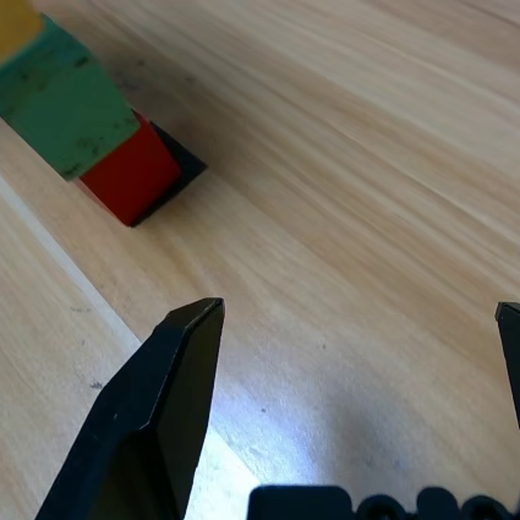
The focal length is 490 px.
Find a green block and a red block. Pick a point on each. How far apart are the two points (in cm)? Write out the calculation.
Green block: at (55, 99), depth ≈ 18.0 cm
Red block: at (132, 175), depth ≈ 22.9 cm
Difference across the image ≈ 2.0 cm
Depth difference = 22.9 − 18.0 = 4.9 cm
Distance = √(difference across the image² + depth difference²) = √(2.0² + 4.9²) = 5.3 cm
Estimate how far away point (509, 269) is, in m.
0.198
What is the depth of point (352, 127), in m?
0.247
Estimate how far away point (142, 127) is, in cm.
21.9
